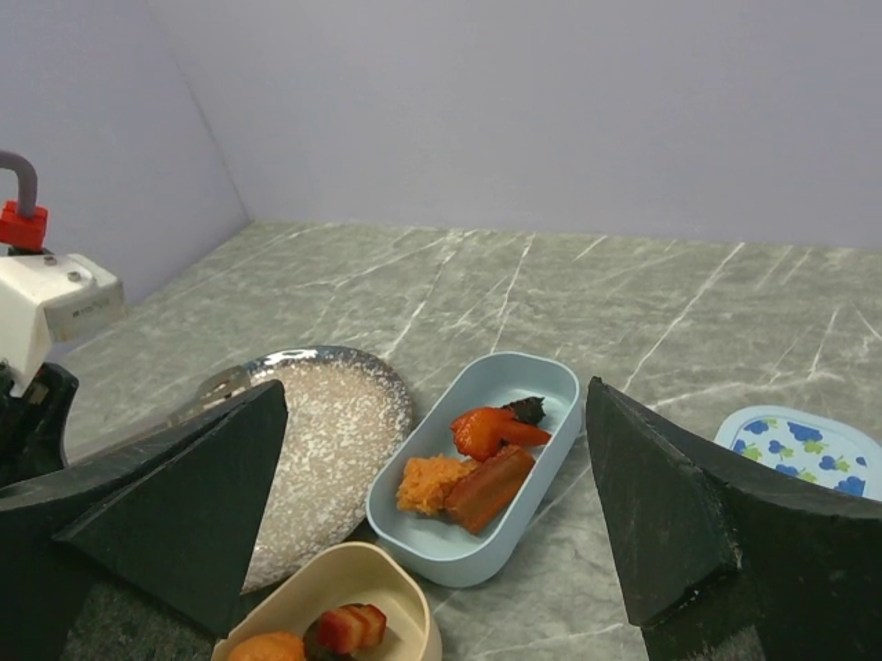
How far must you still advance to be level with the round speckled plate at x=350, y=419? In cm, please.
16.9

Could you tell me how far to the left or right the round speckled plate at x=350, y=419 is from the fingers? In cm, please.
8.7 to the left

